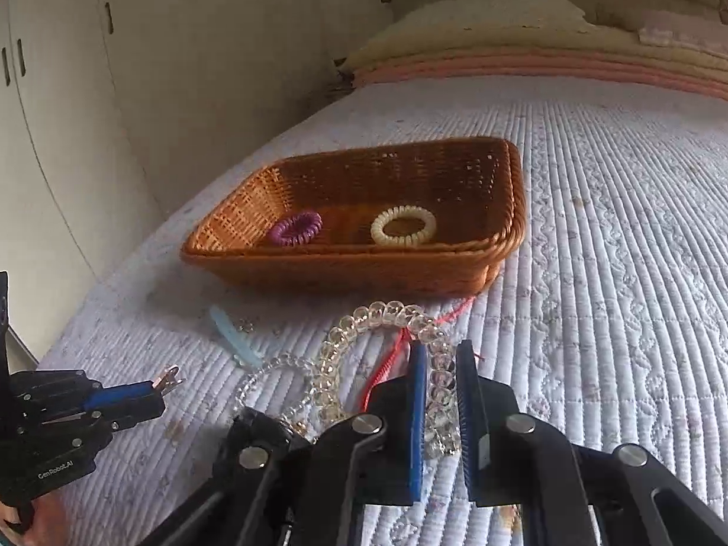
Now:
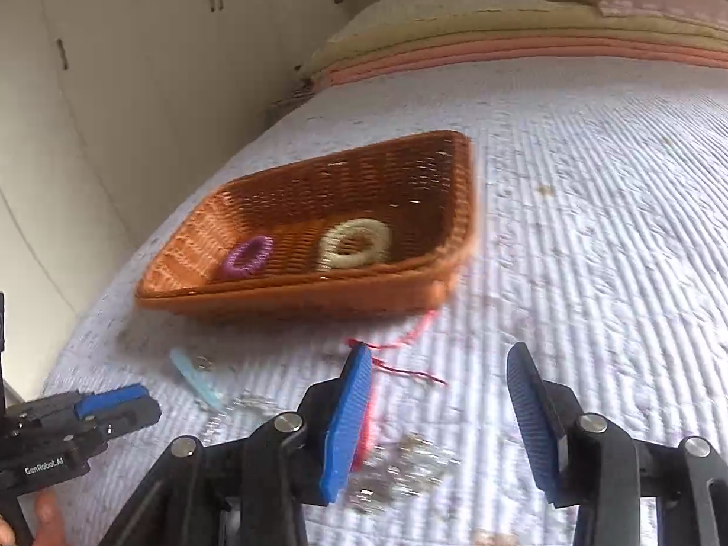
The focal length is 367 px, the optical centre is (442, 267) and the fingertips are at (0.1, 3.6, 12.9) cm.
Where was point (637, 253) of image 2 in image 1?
[657, 265]
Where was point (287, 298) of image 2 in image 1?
[337, 267]
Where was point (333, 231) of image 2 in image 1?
[381, 215]
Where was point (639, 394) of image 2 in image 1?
[653, 383]
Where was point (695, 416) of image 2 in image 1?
[700, 408]
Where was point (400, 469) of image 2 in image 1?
[437, 430]
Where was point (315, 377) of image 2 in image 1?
[359, 344]
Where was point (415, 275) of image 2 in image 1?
[471, 256]
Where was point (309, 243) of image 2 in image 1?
[357, 223]
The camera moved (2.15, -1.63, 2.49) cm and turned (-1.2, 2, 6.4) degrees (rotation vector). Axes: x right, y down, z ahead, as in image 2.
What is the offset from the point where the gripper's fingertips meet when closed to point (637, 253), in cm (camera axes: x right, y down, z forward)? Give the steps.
In image 1: (657, 265)
Lens distortion: too large to triangulate
Depth: about 25.0 cm
Right of the camera: about 14.8 cm
Down from the camera: about -1.1 cm
From the fingertips = (right, down, depth) - fingertips = (14.8, -1.1, 25.0) - (0.1, 3.6, 12.9) = (14.7, -4.7, 12.1) cm
Between the fingers? no
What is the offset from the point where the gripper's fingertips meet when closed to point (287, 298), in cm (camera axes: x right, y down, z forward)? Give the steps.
In image 1: (337, 267)
Lens distortion: too large to triangulate
Depth: about 19.2 cm
Right of the camera: about -8.7 cm
Down from the camera: about 1.7 cm
From the fingertips = (right, down, depth) - fingertips = (-8.7, 1.7, 19.2) - (0.1, 3.6, 12.9) = (-8.8, -1.9, 6.3) cm
Between the fingers? no
